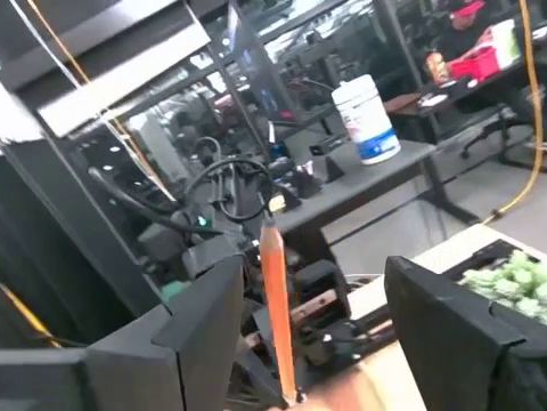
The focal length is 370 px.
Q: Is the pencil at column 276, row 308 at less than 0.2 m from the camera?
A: Yes.
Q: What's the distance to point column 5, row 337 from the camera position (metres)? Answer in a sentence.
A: In camera coordinates, point column 5, row 337 has a depth of 0.52 m.
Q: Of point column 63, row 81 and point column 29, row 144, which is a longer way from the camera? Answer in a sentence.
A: Of the two, point column 63, row 81 and point column 29, row 144, the farther is point column 63, row 81.
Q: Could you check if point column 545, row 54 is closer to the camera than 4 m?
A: Yes.
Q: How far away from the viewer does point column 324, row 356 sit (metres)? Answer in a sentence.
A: The camera depth at point column 324, row 356 is 0.59 m.
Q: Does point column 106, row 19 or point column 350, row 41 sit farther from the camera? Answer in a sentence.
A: Of point column 106, row 19 and point column 350, row 41, the one farther from the camera is point column 350, row 41.
